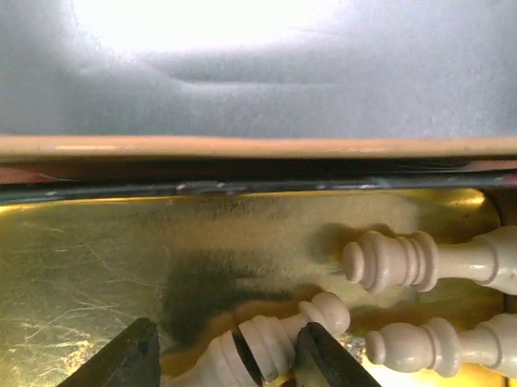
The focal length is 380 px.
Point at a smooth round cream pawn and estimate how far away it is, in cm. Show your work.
Position in the image: (498, 344)
Endpoints: (448, 321), (448, 376)
Size in the image = 376 - 321 = 55 px
Real size ≈ 1.3 cm
Depth = focal length × real size / size in the image = 380 × 1.3 / 55 = 9.0 cm
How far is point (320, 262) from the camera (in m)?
0.106
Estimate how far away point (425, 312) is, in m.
0.106
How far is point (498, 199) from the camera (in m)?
0.104
